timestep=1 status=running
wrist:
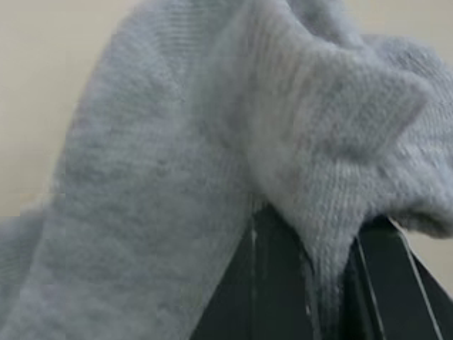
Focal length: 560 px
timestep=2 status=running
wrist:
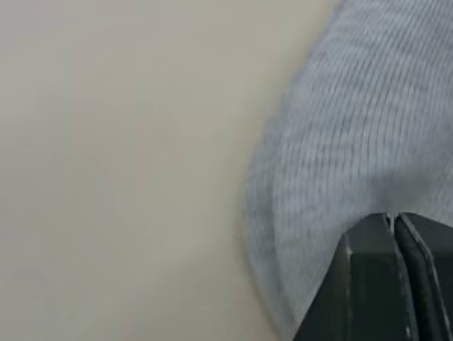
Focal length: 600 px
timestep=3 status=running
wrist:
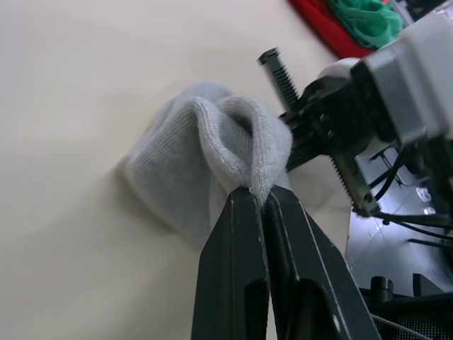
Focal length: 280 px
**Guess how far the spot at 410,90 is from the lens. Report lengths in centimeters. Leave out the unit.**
10.6

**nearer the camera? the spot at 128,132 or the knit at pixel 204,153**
knit at pixel 204,153

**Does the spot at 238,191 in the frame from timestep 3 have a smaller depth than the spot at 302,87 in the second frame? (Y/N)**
Y.

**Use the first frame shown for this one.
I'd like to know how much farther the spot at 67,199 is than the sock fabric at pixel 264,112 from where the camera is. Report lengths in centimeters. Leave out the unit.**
2.2

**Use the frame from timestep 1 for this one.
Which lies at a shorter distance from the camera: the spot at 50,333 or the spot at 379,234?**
spot at 379,234

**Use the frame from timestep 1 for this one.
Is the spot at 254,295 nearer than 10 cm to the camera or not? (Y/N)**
Y.

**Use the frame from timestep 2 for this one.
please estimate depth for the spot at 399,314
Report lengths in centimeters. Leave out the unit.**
6.2

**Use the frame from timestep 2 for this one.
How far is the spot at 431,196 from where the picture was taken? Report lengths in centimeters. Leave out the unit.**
10.0

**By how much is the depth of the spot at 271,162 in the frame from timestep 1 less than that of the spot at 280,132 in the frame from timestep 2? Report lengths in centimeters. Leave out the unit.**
2.7

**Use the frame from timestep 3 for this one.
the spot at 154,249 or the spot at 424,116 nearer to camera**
spot at 424,116

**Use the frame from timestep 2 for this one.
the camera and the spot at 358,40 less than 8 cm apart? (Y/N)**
N.

